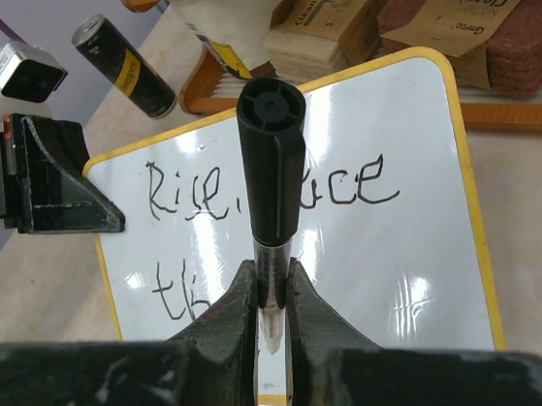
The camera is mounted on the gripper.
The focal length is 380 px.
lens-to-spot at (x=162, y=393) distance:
3.6cm.
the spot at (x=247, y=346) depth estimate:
9.0cm.
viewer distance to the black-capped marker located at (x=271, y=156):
7.3cm.
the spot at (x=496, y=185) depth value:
29.3cm.
